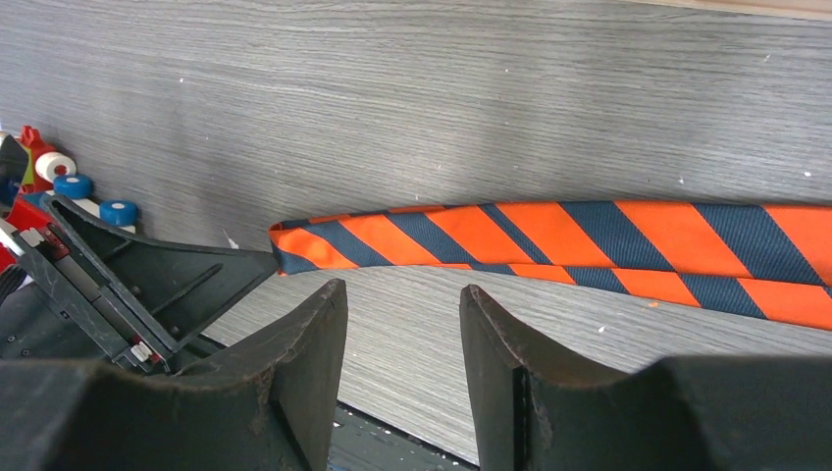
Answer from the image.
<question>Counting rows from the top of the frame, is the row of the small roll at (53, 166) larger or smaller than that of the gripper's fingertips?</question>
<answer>smaller</answer>
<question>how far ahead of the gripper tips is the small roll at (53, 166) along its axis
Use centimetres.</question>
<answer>21.5 cm</answer>
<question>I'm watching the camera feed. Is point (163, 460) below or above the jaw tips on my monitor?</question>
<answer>below</answer>
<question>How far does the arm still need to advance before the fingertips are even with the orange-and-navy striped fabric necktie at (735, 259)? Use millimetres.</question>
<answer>32 mm</answer>
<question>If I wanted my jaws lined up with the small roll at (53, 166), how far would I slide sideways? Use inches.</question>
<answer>left by 12.6 in</answer>
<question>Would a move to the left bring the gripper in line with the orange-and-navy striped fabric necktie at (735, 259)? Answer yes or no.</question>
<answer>no</answer>
